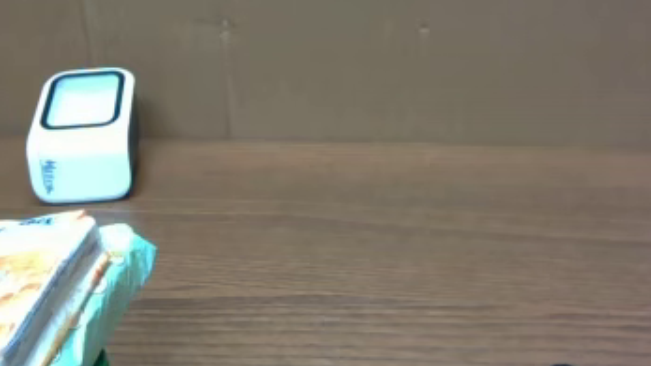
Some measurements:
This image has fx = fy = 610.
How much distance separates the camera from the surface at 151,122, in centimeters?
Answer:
approximately 65.3 centimeters
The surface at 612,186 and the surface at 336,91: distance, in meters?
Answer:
approximately 0.257 meters
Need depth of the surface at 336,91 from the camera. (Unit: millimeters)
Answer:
approximately 616 millimeters
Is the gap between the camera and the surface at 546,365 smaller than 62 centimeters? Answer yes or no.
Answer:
yes
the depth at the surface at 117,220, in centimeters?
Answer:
approximately 49.7 centimeters
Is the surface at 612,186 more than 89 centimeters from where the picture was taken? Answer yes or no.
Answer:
no
